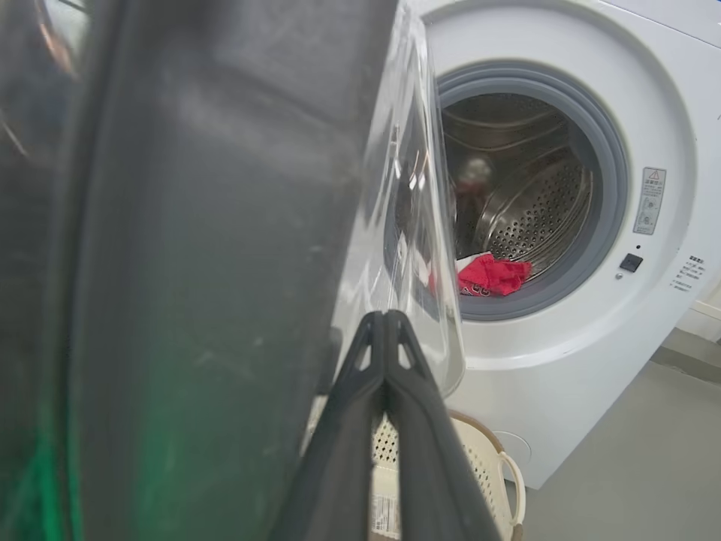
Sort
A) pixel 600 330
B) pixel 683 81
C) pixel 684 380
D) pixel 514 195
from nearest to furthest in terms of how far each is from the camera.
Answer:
pixel 683 81, pixel 600 330, pixel 514 195, pixel 684 380

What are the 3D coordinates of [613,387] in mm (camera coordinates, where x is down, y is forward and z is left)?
(174, 505, -378)

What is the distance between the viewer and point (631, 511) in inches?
25.94

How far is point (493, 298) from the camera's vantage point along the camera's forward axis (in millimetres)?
555

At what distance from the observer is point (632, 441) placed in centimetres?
84.5

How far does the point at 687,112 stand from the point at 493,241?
0.45 m

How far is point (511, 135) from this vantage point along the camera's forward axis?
2.364ft

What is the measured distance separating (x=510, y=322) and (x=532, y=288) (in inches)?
2.39

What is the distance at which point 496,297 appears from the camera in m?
0.55

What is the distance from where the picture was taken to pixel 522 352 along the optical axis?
0.54m

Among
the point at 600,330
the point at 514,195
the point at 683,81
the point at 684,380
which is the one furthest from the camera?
the point at 684,380

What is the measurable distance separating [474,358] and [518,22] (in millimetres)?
440

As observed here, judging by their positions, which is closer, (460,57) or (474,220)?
(460,57)

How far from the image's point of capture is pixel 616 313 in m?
0.47

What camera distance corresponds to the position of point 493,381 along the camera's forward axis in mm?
553

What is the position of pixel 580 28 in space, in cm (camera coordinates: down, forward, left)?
(-24.6, 35.7, -22.3)

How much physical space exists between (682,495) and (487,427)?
0.57 metres

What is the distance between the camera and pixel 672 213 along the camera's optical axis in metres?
0.41

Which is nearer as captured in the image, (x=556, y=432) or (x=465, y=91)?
(x=465, y=91)

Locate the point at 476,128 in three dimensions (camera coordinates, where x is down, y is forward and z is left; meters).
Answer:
(-0.287, 0.735, -0.237)

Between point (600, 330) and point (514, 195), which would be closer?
point (600, 330)

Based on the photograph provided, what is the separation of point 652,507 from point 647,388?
1.703 ft

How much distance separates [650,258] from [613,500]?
1.839 ft
